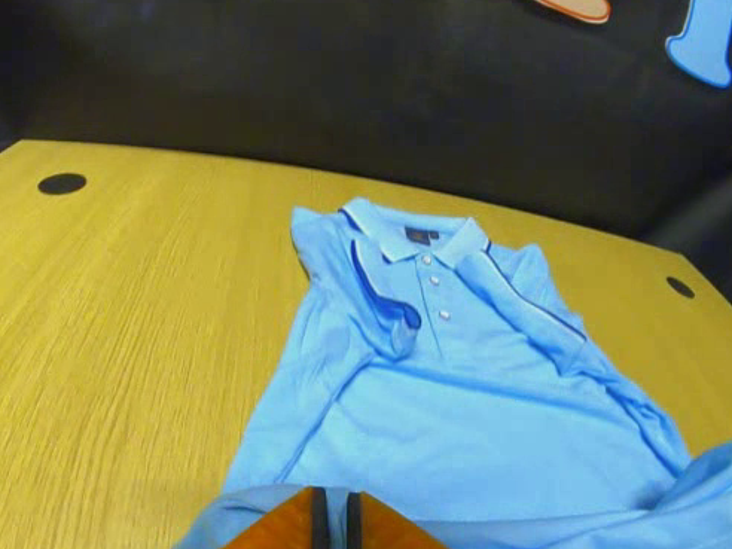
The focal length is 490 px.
Input: Relative to the spot at pixel (x=461, y=0), how far back does the spot at pixel (x=548, y=127) sit?
Output: 12.5 cm
Input: Relative to the spot at pixel (x=616, y=319), how far back does the spot at pixel (x=613, y=194) sit?
Output: 20.1 cm
Input: Relative to the spot at pixel (x=192, y=380), how far back does the spot at pixel (x=81, y=278) sit?
Output: 5.2 cm
Input: Guess how far the spot at pixel (x=595, y=261) is from the lens.
Output: 57.9 cm
Input: I'm wondering how far the spot at pixel (x=461, y=0) is from the spot at pixel (x=548, y=127).
Output: 22.4 cm
